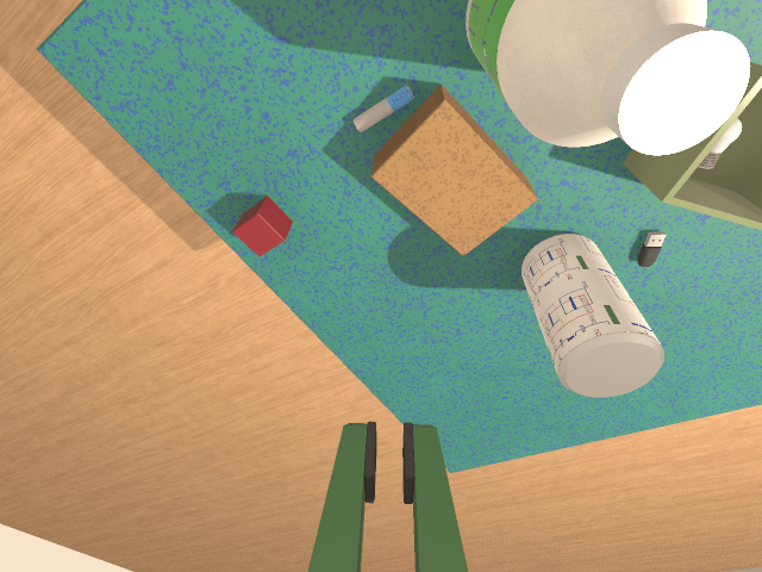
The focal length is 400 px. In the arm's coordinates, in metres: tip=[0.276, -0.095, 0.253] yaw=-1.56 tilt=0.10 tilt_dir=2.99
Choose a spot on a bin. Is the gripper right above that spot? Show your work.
Bin: pixel (720, 184)
Where the gripper would land: (398, 152)
Offset right in the picture ≈ 0.244 m
Offset up in the picture ≈ -0.036 m
Picture right, in the arm's axes = (cos(yaw), sin(yaw)) = (cos(-1.56), sin(-1.56)) = (0.011, -1.000)
Picture up, in the arm's axes = (-sin(yaw), cos(yaw)) = (1.000, 0.011)
Move = offset right · picture right + offset up · picture up = 0.244 · (0.011, -1.000) + (-0.036) · (1.000, 0.011) = (-0.033, -0.244) m
Goal = tip + move = (0.276, -0.095) + (-0.033, -0.244) = (0.243, -0.339) m
Distance to move = √((-0.033)² + (-0.244)²) = 0.246 m
Lined up (within 0.02 m)? 0.246 ≥ 0.02, so no
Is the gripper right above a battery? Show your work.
Battery: pixel (383, 109)
Where the gripper would land: (398, 152)
Offset right in the picture ≈ -0.011 m
Offset up in the picture ≈ 0.019 m
Picture right, in the arm's axes = (cos(yaw), sin(yaw)) = (cos(-1.56), sin(-1.56)) = (0.011, -1.000)
Picture up, in the arm's axes = (-sin(yaw), cos(yaw)) = (1.000, 0.011)
Move = offset right · picture right + offset up · picture up = -0.011 · (0.011, -1.000) + 0.019 · (1.000, 0.011) = (0.019, 0.011) m
Goal = tip + move = (0.276, -0.095) + (0.019, 0.011) = (0.295, -0.084) m
Distance to move = √(0.019² + 0.011²) = 0.022 m
Lined up (within 0.02 m)? 0.022 ≥ 0.02, so no
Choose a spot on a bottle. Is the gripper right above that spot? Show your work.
Bottle: pixel (603, 54)
Where the gripper would land: (398, 152)
Offset right in the picture ≈ 0.059 m
Offset up in the picture ≈ 0.078 m
Picture right, in the arm's axes = (cos(yaw), sin(yaw)) = (cos(-1.56), sin(-1.56)) = (0.011, -1.000)
Picture up, in the arm's axes = (-sin(yaw), cos(yaw)) = (1.000, 0.011)
Move = offset right · picture right + offset up · picture up = 0.059 · (0.011, -1.000) + 0.078 · (1.000, 0.011) = (0.079, -0.058) m
Goal = tip + move = (0.276, -0.095) + (0.079, -0.058) = (0.355, -0.153) m
Distance to move = √(0.079² + (-0.058)²) = 0.098 m
Lined up (within 0.02 m)? 0.098 ≥ 0.02, so no
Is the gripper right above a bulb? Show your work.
Bulb: pixel (722, 145)
Where the gripper would land: (398, 152)
Offset right in the picture ≈ 0.217 m
Offset up in the picture ≈ 0.000 m
Picture right, in the arm's axes = (cos(yaw), sin(yaw)) = (cos(-1.56), sin(-1.56)) = (0.011, -1.000)
Picture up, in the arm's axes = (-sin(yaw), cos(yaw)) = (1.000, 0.011)
Move = offset right · picture right + offset up · picture up = 0.217 · (0.011, -1.000) + 0.000 · (1.000, 0.011) = (0.002, -0.217) m
Goal = tip + move = (0.276, -0.095) + (0.002, -0.217) = (0.278, -0.312) m
Distance to move = √(0.002² + (-0.217)²) = 0.217 m
Lined up (within 0.02 m)? 0.217 ≥ 0.02, so no
